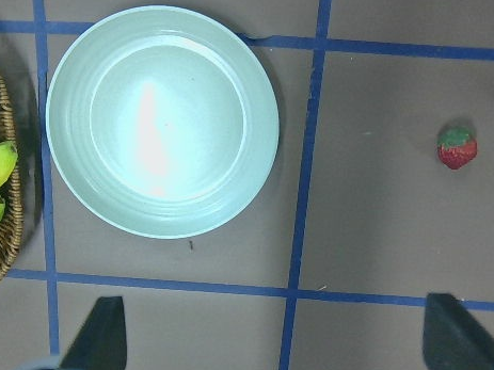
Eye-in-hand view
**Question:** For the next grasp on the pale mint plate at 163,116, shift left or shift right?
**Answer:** left

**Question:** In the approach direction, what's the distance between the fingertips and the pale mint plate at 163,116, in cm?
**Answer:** 29.1

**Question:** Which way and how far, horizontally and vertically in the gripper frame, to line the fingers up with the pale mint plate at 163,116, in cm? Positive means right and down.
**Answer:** -8.3, -3.9

